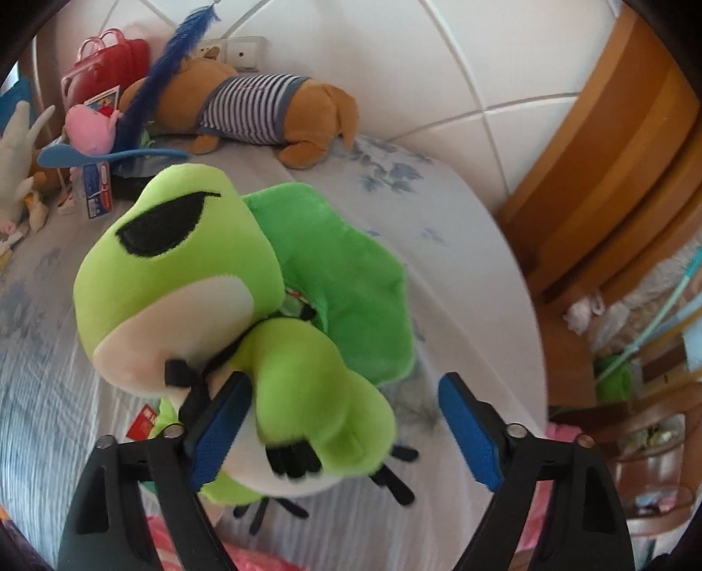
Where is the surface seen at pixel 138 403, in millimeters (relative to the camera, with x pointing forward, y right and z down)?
(182, -193, 96)

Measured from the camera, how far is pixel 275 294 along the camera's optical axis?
0.117 meters

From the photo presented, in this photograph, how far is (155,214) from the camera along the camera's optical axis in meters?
0.082

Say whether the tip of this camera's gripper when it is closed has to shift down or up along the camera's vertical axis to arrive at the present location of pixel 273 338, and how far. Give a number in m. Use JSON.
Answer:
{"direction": "up", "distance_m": 0.021}

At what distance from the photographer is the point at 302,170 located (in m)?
0.367

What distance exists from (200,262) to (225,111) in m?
0.378

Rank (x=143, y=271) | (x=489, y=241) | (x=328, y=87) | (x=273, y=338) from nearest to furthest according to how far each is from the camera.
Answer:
(x=143, y=271) < (x=273, y=338) < (x=328, y=87) < (x=489, y=241)

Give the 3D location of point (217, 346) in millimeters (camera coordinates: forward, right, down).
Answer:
(104, -54, 20)

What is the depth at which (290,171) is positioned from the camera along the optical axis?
14.16 inches

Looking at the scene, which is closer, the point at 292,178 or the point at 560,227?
the point at 292,178

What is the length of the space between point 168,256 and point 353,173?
1.200 ft

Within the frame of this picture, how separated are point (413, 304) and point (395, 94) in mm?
430

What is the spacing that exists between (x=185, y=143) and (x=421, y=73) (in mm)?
453

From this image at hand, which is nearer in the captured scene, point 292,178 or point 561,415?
point 292,178

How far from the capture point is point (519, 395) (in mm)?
260

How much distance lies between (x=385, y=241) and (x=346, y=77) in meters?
0.377

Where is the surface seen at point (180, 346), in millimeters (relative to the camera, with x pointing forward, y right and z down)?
(90, -64, 18)

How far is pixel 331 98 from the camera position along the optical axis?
0.311 metres

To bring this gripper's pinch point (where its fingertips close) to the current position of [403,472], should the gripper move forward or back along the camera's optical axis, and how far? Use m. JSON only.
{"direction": "forward", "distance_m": 0.074}

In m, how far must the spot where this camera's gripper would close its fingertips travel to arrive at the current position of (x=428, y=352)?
0.159

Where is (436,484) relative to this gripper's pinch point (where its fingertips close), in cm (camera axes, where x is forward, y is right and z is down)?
(7.1, 8.3, 13.6)

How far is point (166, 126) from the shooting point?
1.049 feet

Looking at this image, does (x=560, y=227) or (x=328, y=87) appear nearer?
(x=328, y=87)

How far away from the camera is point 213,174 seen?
0.101 meters

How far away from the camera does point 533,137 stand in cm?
39.3

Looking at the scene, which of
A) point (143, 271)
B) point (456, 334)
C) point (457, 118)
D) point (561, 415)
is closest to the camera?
point (143, 271)

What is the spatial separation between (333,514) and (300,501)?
3.0 centimetres
